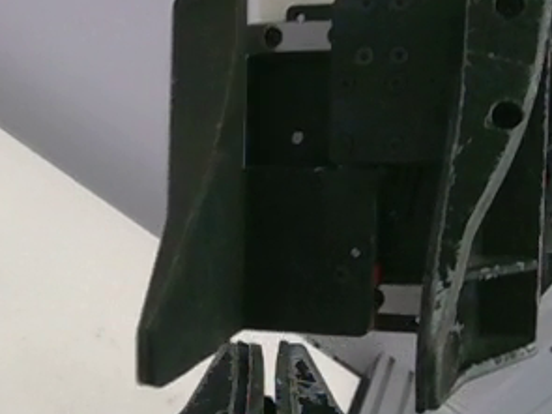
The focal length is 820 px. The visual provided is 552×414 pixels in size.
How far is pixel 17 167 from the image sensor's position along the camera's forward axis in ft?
2.986

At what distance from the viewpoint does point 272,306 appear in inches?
9.38

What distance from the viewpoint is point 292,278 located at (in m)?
0.237

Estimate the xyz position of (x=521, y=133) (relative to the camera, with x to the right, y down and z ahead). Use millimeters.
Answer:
(61, -18, 204)

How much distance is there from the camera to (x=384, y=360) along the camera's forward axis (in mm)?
989

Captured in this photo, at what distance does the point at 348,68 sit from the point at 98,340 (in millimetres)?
604

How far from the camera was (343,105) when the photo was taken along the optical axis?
0.755 ft

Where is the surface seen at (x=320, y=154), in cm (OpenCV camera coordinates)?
(1.3, -1.5, 24.1)

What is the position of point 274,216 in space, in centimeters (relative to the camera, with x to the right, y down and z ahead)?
(0.0, 0.3, 23.9)

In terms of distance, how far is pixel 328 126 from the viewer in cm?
24.1

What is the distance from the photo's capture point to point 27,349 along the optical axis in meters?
0.728

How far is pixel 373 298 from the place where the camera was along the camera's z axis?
231 mm

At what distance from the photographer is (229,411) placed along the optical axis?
0.347 feet
